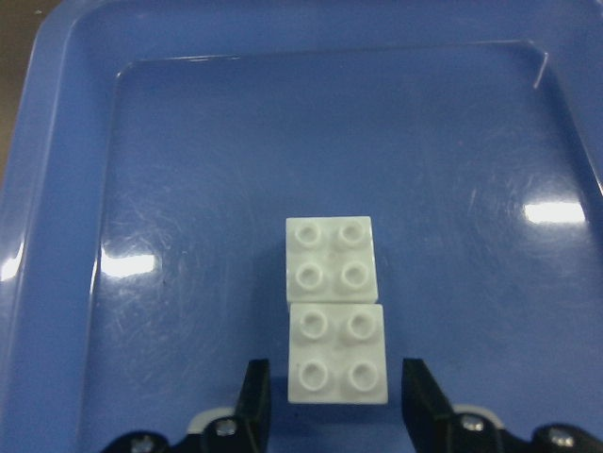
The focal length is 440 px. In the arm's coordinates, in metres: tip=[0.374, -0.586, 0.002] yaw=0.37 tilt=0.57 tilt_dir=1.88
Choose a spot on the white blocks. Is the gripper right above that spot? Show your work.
White blocks: pixel (332, 310)
Spot straight below the gripper: (335, 384)
Gap right in the picture ≈ -0.002 m
Gap up in the picture ≈ 0.022 m
Picture right, in the arm's axes = (cos(yaw), sin(yaw)) = (cos(0.37), sin(0.37)) = (0.932, 0.362)
Picture up, in the arm's axes = (-sin(yaw), cos(yaw)) = (-0.362, 0.932)
Move = gap right · picture right + gap up · picture up = -0.002 · (0.932, 0.362) + 0.022 · (-0.362, 0.932) = (-0.010, 0.020) m
Goal = tip + move = (0.374, -0.586) + (-0.010, 0.020) = (0.364, -0.566) m
Distance to move = √((-0.010)² + 0.020²) = 0.022 m
Lined up (within 0.02 m)? 0.022 ≥ 0.02, so no
